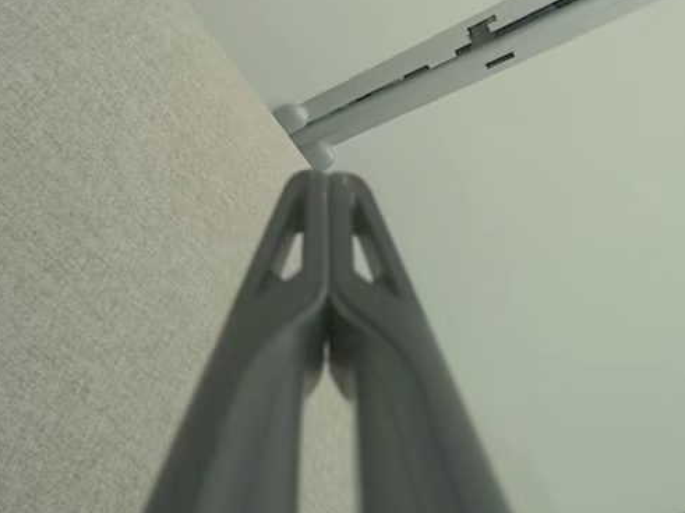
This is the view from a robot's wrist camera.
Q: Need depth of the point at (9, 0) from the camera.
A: 25.4 centimeters
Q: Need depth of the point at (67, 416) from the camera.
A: 22.4 centimeters
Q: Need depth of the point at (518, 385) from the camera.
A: 118.7 centimeters
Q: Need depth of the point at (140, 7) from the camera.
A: 34.8 centimeters
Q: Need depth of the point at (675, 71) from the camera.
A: 79.9 centimeters
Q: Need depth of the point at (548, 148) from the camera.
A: 87.8 centimeters
